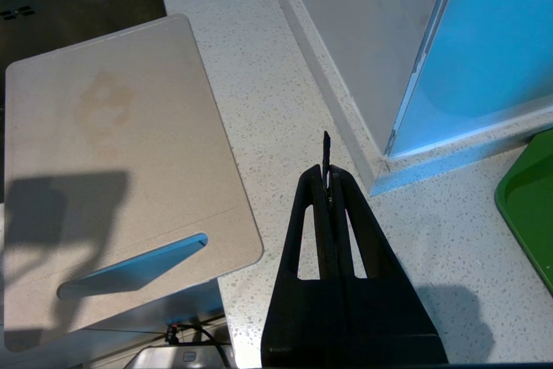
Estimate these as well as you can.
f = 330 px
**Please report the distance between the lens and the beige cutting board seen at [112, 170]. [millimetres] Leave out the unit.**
369

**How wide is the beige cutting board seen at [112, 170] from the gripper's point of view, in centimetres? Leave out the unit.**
25.0

